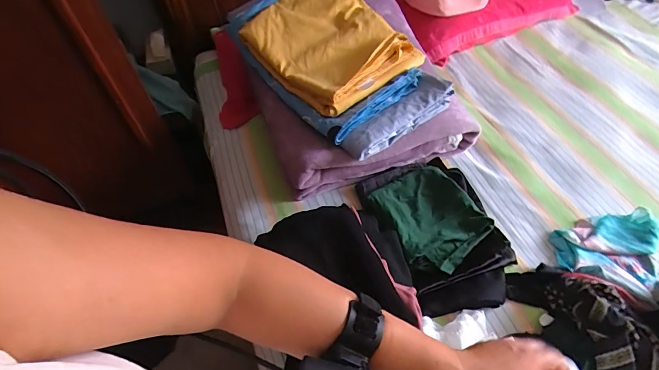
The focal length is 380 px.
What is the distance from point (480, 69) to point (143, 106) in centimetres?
102.4

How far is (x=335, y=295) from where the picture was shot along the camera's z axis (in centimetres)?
34.0

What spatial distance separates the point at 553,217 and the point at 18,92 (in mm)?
1246

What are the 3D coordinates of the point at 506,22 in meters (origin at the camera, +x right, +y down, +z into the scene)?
(0.607, -0.561, 1.302)

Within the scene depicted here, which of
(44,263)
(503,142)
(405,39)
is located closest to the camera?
(44,263)

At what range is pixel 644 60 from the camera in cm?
124.4

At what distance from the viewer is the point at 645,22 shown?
1.376 m

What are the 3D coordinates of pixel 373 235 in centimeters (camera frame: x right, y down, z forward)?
(9.1, 10.4, 78.1)

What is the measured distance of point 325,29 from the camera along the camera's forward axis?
105.8 centimetres

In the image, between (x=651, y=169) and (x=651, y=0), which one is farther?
(x=651, y=0)

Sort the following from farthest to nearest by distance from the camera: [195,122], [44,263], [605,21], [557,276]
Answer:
1. [605,21]
2. [195,122]
3. [557,276]
4. [44,263]

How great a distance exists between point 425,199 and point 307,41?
55.5 cm

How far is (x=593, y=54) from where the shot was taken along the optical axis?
128.7 centimetres

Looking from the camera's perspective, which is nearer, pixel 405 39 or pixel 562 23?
pixel 405 39

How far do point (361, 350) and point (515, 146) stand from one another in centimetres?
89.3

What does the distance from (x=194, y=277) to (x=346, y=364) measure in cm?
14.7

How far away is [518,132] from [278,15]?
731mm

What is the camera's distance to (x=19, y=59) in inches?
30.08

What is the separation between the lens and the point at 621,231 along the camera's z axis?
84.8cm

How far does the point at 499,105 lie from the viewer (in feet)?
3.768

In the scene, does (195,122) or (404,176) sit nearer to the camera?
(404,176)

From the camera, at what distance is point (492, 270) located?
0.782 m

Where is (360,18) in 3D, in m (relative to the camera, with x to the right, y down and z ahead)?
(0.080, -0.427, 0.969)
